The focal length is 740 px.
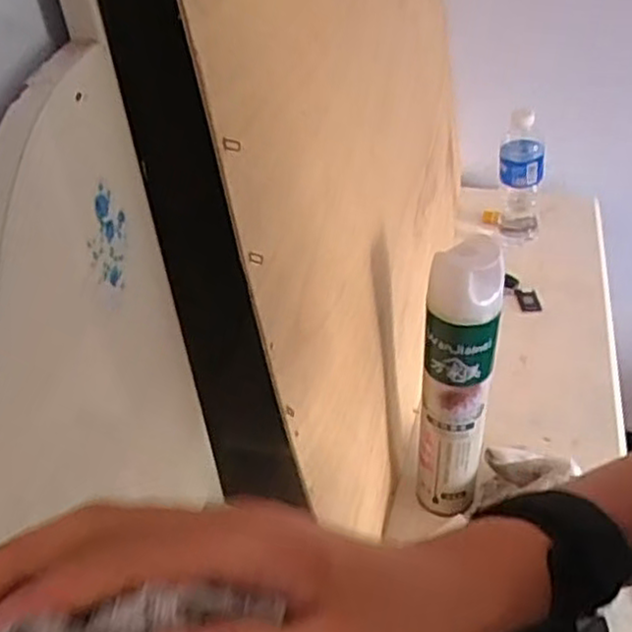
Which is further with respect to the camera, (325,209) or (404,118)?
(404,118)

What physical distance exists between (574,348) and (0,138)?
89.0 centimetres

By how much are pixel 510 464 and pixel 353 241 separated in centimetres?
36.3

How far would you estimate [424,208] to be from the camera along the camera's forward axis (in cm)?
91.3

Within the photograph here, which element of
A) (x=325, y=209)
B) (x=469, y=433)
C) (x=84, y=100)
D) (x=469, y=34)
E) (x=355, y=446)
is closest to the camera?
(x=84, y=100)

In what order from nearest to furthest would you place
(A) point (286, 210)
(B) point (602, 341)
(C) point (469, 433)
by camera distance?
(A) point (286, 210)
(C) point (469, 433)
(B) point (602, 341)

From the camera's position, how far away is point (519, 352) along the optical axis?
1.007m

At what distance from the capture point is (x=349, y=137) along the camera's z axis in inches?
21.82

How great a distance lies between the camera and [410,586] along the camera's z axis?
236 millimetres

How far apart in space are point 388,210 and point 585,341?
493 millimetres

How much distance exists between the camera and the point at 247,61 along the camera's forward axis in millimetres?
363

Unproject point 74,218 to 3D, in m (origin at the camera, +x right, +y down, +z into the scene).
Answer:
(-0.105, -0.042, 0.321)

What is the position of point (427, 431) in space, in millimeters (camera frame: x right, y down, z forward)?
(112, 117, 742)

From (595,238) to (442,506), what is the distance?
2.083 ft

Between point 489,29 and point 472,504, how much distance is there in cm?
68.0

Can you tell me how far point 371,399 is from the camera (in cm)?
68.7

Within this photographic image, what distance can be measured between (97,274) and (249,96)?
11.7 cm

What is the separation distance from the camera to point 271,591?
214 millimetres

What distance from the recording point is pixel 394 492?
0.836 metres

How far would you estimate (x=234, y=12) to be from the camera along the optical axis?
0.345 metres

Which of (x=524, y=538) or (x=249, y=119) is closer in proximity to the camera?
(x=524, y=538)

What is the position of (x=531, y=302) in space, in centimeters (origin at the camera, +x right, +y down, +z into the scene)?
(32.0, -2.0, 109.2)
